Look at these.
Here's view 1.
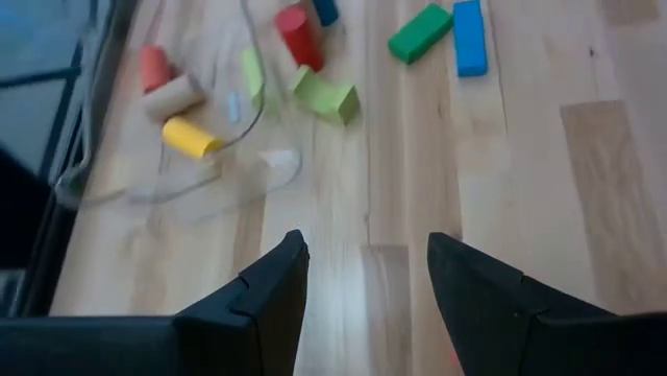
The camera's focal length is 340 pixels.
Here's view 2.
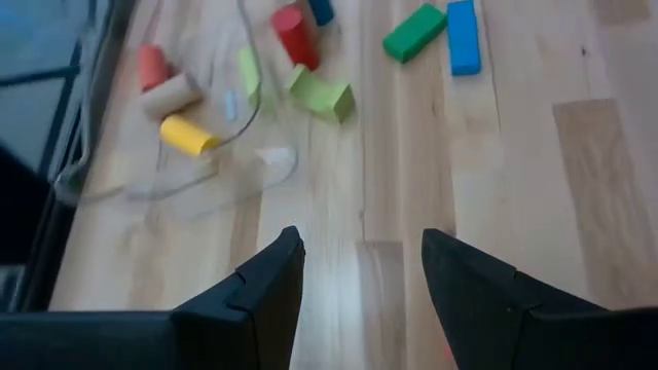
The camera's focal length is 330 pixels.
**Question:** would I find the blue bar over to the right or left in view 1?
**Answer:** right

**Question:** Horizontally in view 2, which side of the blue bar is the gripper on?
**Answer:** left

